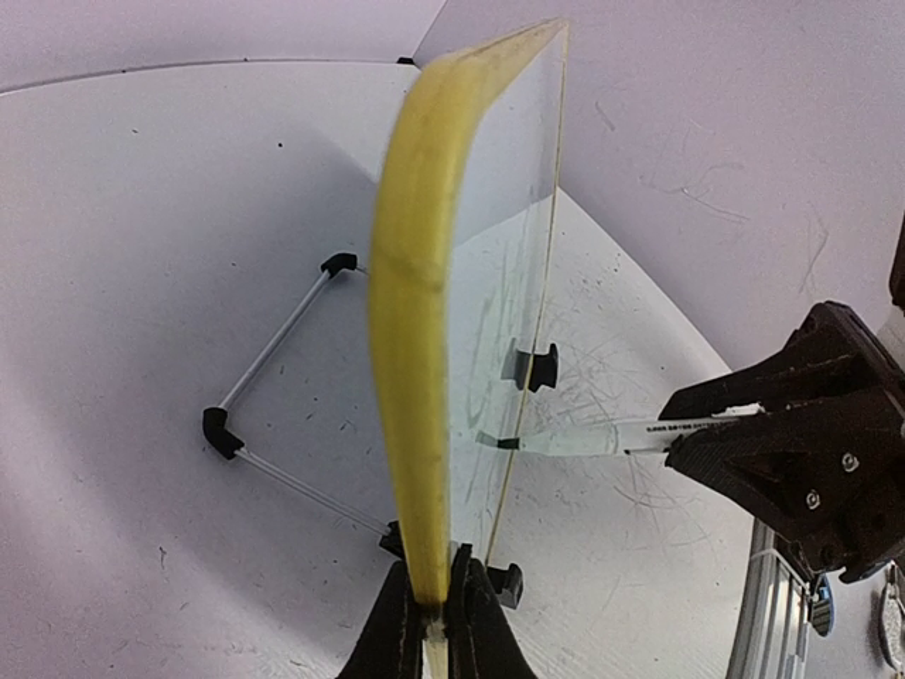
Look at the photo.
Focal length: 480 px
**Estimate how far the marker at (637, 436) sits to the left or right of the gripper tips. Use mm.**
57 mm right

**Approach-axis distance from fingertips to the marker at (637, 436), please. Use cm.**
4.2 cm

